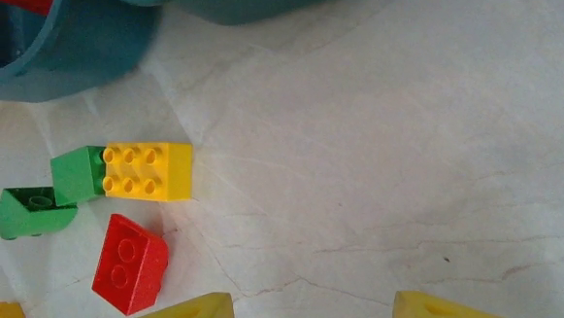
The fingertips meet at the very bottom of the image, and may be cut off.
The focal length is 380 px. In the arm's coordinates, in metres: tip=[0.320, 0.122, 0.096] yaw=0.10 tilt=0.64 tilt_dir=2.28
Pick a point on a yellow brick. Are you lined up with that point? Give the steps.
Yellow brick: pixel (151, 170)
Where the gripper would land if lowered vertically: (387, 254)
Offset right in the picture ≈ -0.121 m
Offset up in the picture ≈ 0.041 m
Picture right, in the arm's axes = (cos(yaw), sin(yaw)) = (cos(0.10), sin(0.10)) = (0.995, 0.100)
Picture up, in the arm's axes = (-sin(yaw), cos(yaw)) = (-0.100, 0.995)
Move = offset right × picture right + offset up × picture up = -0.121 × (0.995, 0.100) + 0.041 × (-0.100, 0.995) = (-0.124, 0.029) m
Target = tip + move = (0.320, 0.122) + (-0.124, 0.029) = (0.196, 0.151) m
Length of the move = √((-0.124)² + 0.029²) = 0.127 m
Lined up (within 0.02 m)? 0.127 ≥ 0.02, so no
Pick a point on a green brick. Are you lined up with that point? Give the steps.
Green brick: pixel (79, 171)
Where the gripper would land if lowered vertically: (387, 254)
Offset right in the picture ≈ -0.187 m
Offset up in the picture ≈ 0.043 m
Picture right, in the arm's axes = (cos(yaw), sin(yaw)) = (cos(0.10), sin(0.10)) = (0.995, 0.100)
Picture up, in the arm's axes = (-sin(yaw), cos(yaw)) = (-0.100, 0.995)
Move = offset right × picture right + offset up × picture up = -0.187 × (0.995, 0.100) + 0.043 × (-0.100, 0.995) = (-0.190, 0.024) m
Target = tip + move = (0.320, 0.122) + (-0.190, 0.024) = (0.130, 0.146) m
Length of the move = √((-0.190)² + 0.024²) = 0.192 m
Lined up (within 0.02 m)? 0.192 ≥ 0.02, so no
